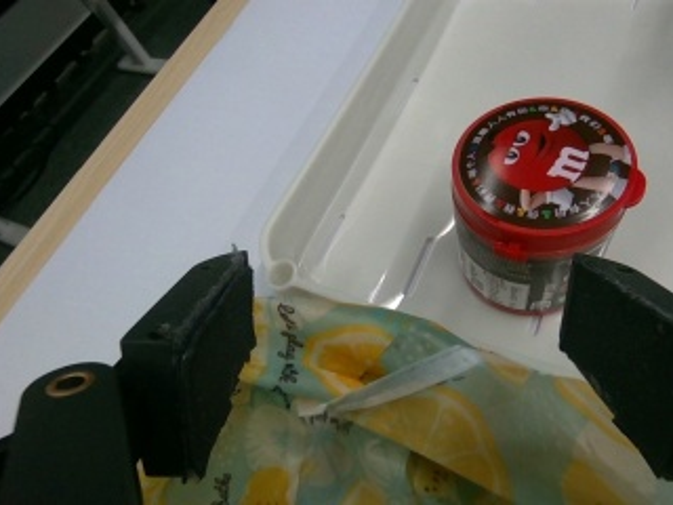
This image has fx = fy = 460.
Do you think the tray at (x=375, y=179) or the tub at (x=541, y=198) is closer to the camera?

tub

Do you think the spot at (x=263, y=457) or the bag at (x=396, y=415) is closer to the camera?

bag at (x=396, y=415)

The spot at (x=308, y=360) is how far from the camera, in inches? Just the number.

5.8

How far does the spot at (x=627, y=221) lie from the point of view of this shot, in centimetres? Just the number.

22.0

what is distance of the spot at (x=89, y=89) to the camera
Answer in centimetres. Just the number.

180.2

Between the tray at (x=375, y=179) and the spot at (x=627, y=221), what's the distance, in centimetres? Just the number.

14.1

